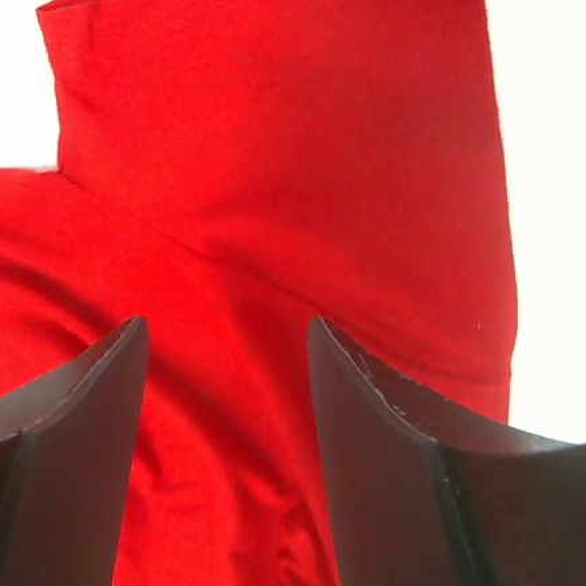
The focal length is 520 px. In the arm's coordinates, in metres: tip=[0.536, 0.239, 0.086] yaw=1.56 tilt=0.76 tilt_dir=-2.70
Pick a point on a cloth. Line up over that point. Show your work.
Cloth: at (282, 151)
Where the gripper would land: (286, 286)
Gap right in the picture ≈ -0.003 m
Gap up in the picture ≈ 0.052 m
Picture right, in the arm's axes = (cos(yaw), sin(yaw)) = (cos(1.56), sin(1.56)) = (0.011, 1.000)
Picture up, in the arm's axes = (-sin(yaw), cos(yaw)) = (-1.000, 0.011)
Move = gap right × picture right + gap up × picture up = -0.003 × (0.011, 1.000) + 0.052 × (-1.000, 0.011) = (-0.052, -0.002) m
Target = tip + move = (0.536, 0.239) + (-0.052, -0.002) = (0.484, 0.237) m
Distance to move = √((-0.052)² + (-0.002)²) = 0.052 m
Lined up before the move (within 0.02 m)? 0.052 ≥ 0.02, so no
